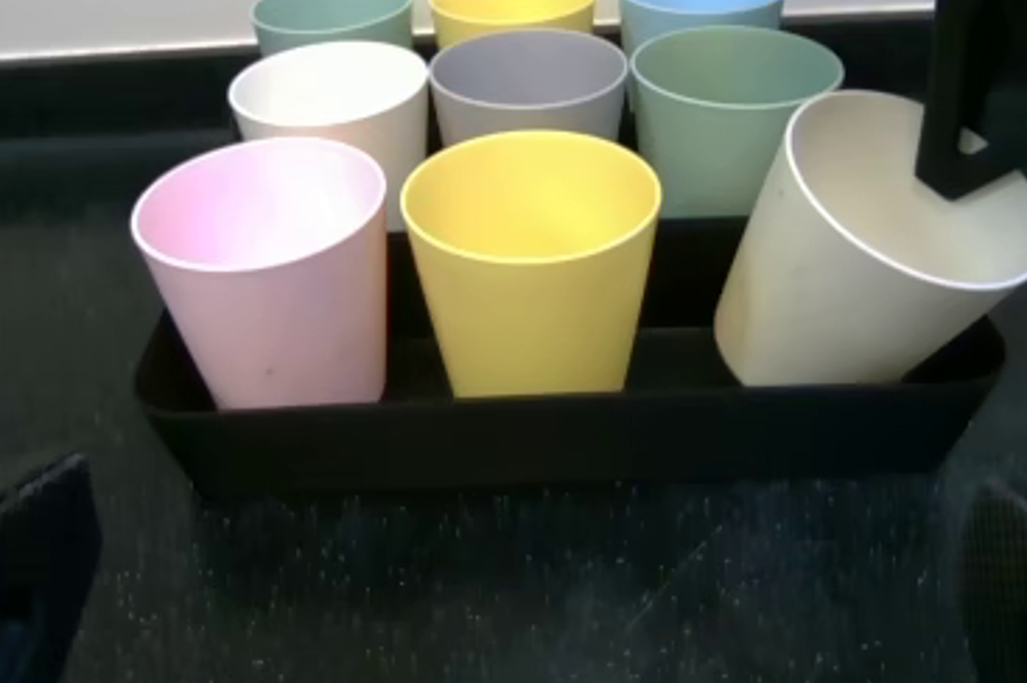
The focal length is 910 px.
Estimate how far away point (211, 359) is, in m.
0.276
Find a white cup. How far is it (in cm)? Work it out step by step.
Location: (877, 281)
Edge pixels: (754, 212), (990, 307)
Apparent size = sqrt((990 - 754)^2 + (307 - 212)^2) = 254 px
Real size ≈ 6.7 cm
Distance = focal length * real size / apparent size = 910 * 6.7 / 254 = 24.0 cm
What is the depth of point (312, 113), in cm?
36.5
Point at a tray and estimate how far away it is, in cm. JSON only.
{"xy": [583, 438], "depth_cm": 27.4}
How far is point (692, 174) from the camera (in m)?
0.346
